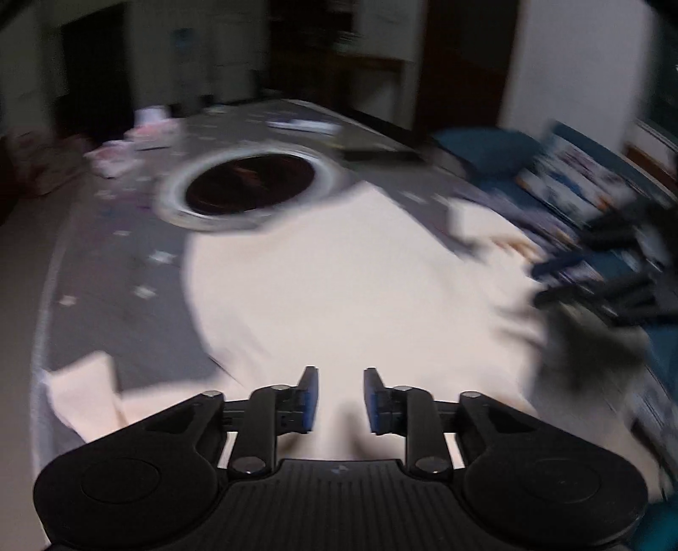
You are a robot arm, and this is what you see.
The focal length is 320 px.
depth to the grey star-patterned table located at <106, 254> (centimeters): 33.7
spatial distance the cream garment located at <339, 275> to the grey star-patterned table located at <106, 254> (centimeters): 32.0
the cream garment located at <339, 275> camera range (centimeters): 31.2
